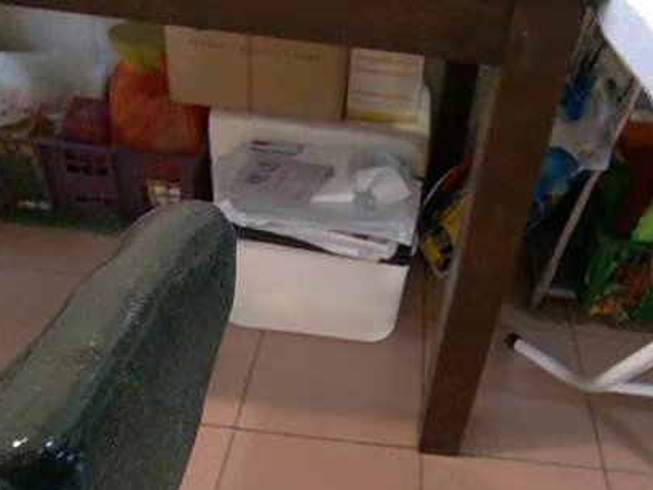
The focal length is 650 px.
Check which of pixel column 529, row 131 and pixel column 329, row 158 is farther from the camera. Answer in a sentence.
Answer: Between pixel column 529, row 131 and pixel column 329, row 158, the one lying at greater depth is pixel column 329, row 158.
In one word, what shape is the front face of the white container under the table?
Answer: rectangular
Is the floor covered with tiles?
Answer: Yes, the floor is covered with tiles.
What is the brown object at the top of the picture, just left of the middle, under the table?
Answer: a cardboard box
